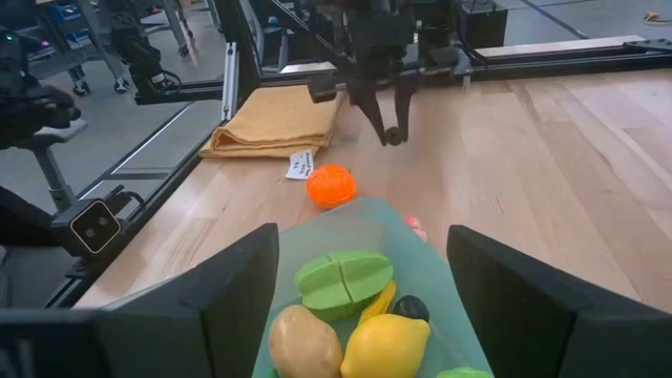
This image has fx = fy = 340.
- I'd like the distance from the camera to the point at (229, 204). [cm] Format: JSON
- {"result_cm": 40.4}
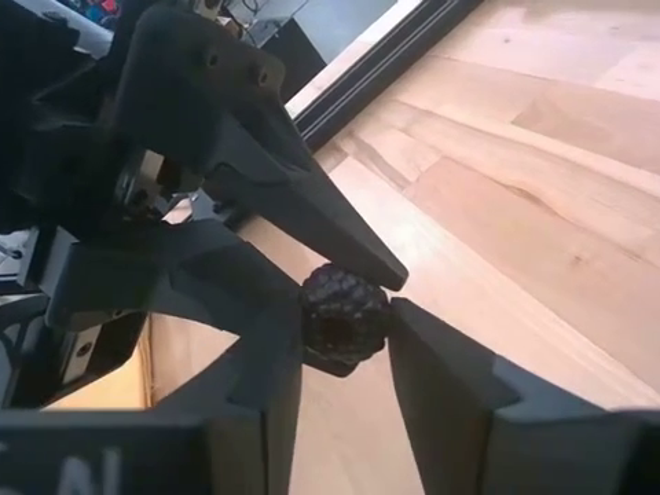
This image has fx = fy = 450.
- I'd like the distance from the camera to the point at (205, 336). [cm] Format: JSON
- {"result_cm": 40.1}
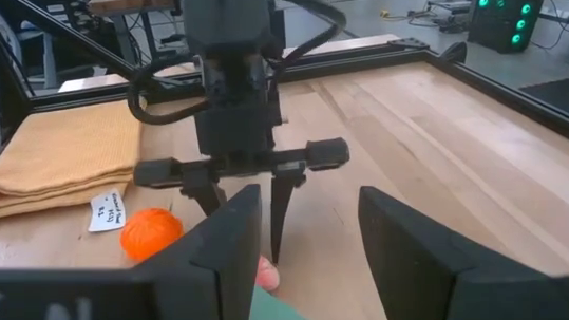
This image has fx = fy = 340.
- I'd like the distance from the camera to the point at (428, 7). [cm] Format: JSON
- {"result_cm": 401.9}
